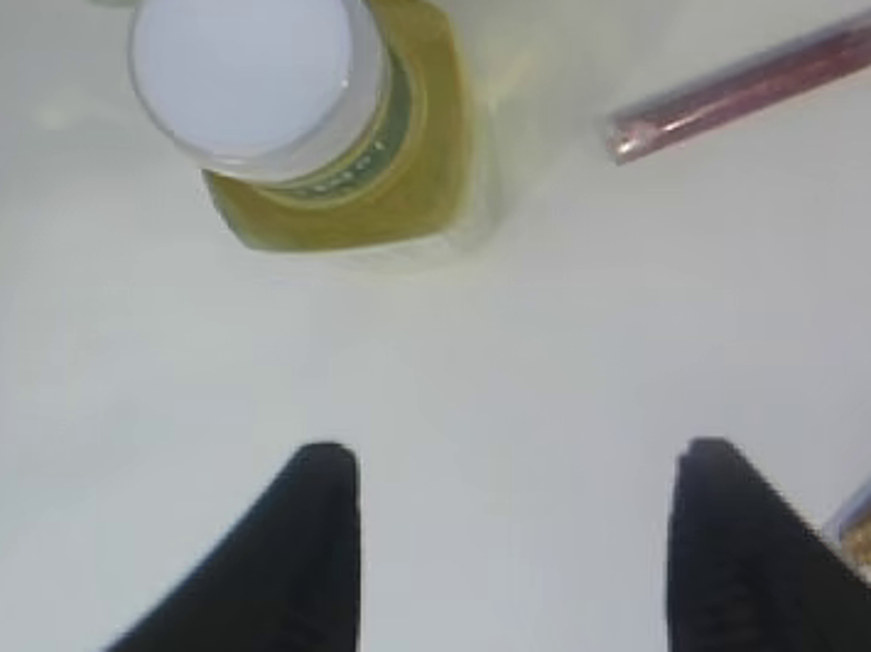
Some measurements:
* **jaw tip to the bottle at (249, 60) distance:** 10.3 cm
